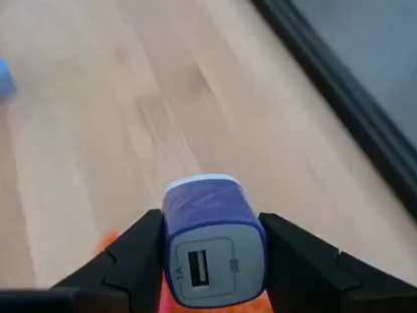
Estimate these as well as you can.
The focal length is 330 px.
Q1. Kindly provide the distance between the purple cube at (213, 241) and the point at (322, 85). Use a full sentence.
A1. Taking depth into account, the purple cube at (213, 241) and the point at (322, 85) are 30.9 cm apart.

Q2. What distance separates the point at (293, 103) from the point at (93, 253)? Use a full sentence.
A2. The direct distance between the point at (293, 103) and the point at (93, 253) works out to 23.9 cm.

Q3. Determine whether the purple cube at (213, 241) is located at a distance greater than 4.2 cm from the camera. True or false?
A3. true

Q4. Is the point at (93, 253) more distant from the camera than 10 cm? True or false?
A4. true

